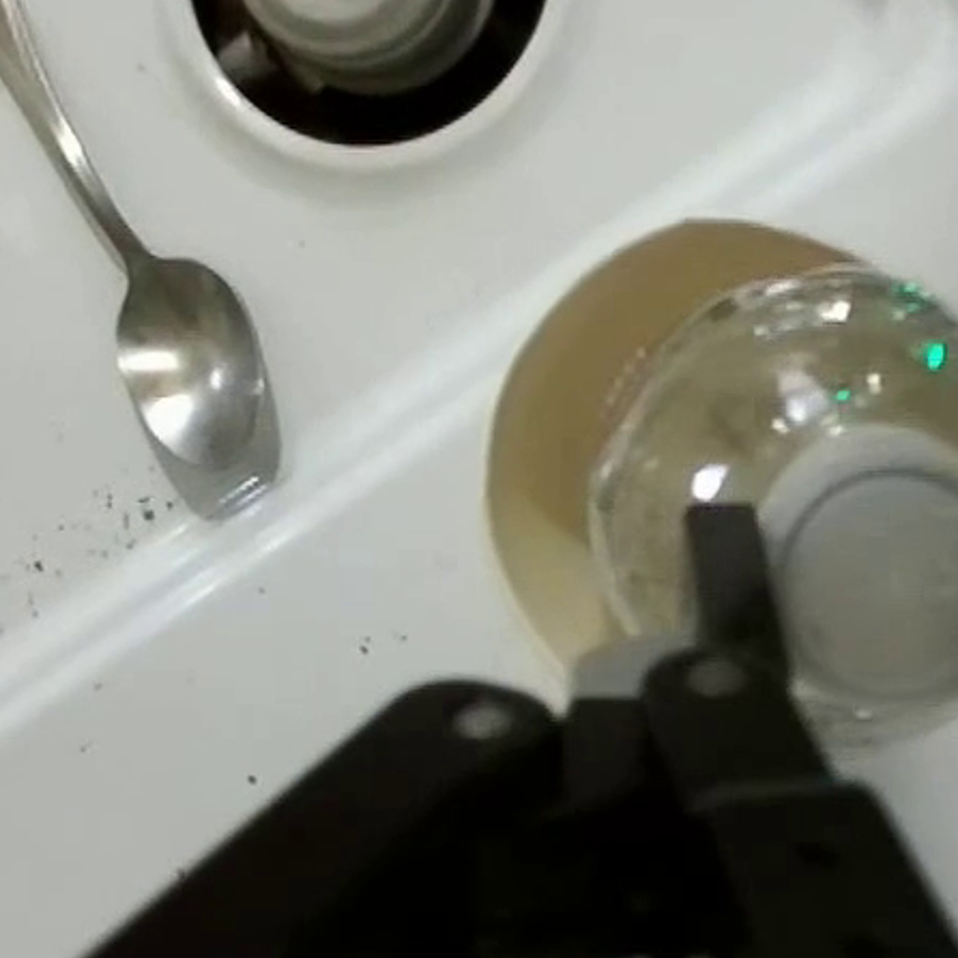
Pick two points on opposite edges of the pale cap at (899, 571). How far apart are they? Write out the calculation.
Physical size ≈ 3.0 cm
Edges: (864, 423), (933, 707)
Size in pixels = √((933 − 864)² + (707 − 423)²) = 292 px
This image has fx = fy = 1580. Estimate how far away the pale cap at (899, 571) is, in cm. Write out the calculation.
Distance from the camera = focal length × physical size / size in pixels = 1580 × 3.0 / 292 = 16.2 cm
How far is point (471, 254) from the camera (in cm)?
41.6
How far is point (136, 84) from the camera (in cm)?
43.3
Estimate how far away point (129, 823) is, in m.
0.422
